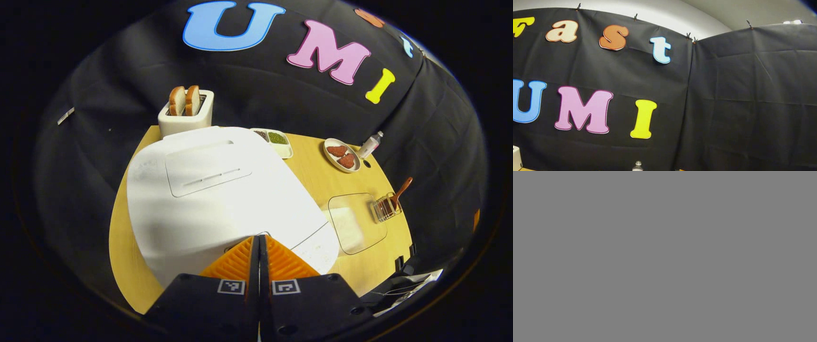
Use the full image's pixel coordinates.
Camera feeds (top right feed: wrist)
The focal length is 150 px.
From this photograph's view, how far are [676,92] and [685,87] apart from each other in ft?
0.39

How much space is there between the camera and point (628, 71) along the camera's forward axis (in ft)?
3.28

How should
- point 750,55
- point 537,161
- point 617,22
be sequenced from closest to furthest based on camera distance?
point 537,161, point 750,55, point 617,22

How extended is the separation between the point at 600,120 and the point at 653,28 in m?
1.03

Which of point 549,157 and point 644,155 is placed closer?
point 549,157

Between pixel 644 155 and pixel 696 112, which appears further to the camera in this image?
pixel 696 112

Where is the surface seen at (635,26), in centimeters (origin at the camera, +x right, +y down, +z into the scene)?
(-23.2, -61.7, 116.2)

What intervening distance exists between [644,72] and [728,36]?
84.0cm

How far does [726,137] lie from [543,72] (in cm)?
129.0

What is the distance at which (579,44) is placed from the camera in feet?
2.73

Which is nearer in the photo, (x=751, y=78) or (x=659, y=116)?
(x=751, y=78)

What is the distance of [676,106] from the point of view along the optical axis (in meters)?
1.16

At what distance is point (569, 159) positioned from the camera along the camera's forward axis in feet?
2.08

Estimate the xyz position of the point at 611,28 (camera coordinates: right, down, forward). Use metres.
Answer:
(-0.397, -0.542, 1.014)

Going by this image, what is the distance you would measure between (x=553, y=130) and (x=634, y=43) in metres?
0.94

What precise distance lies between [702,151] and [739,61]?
0.80m

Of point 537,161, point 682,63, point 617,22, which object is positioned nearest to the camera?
point 537,161

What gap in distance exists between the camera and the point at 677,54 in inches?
51.69

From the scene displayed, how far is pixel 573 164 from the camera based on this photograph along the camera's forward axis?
0.64 metres

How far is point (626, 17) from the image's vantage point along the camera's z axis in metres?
1.12

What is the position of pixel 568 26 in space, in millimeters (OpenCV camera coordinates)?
(-668, -548, 787)

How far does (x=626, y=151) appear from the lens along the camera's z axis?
0.85 meters

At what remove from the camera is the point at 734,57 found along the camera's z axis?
1.02 m
